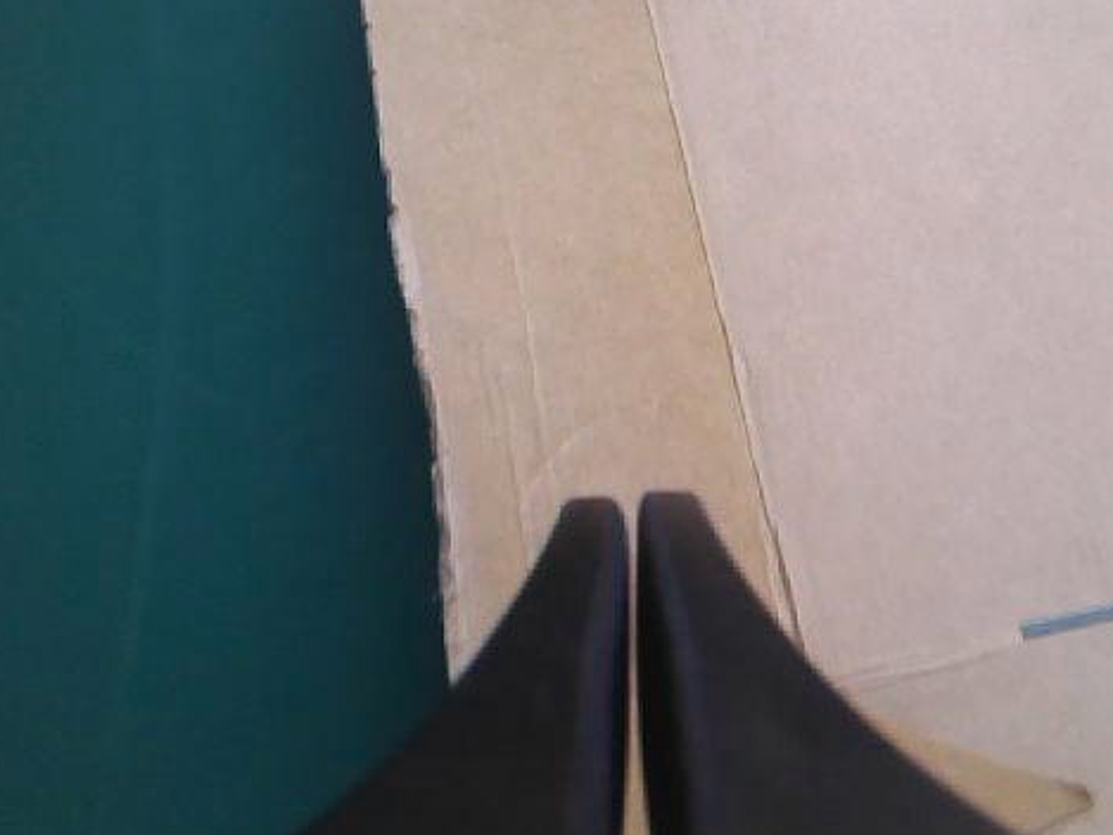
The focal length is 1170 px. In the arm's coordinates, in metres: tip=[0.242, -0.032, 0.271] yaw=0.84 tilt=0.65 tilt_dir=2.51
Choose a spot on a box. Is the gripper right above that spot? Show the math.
Box: pixel (964, 190)
Going straight down, the gripper lands at: (688, 599)
Error right in the image ≈ 0.083 m
Error up in the image ≈ 0.112 m
Image right, in the arm's axes = (cos(yaw), sin(yaw)) = (cos(0.84), sin(0.84)) = (0.667, 0.745)
Image up, in the arm's axes = (-sin(yaw), cos(yaw)) = (-0.745, 0.667)
Move = error right · image right + error up · image up = 0.083 · (0.667, 0.745) + 0.112 · (-0.745, 0.667) = (-0.028, 0.137) m
Goal = tip + move = (0.242, -0.032) + (-0.028, 0.137) = (0.214, 0.105) m
Length of the move = √((-0.028)² + 0.137²) = 0.140 m
Lined up (within 0.02 m)? 0.140 ≥ 0.02, so no
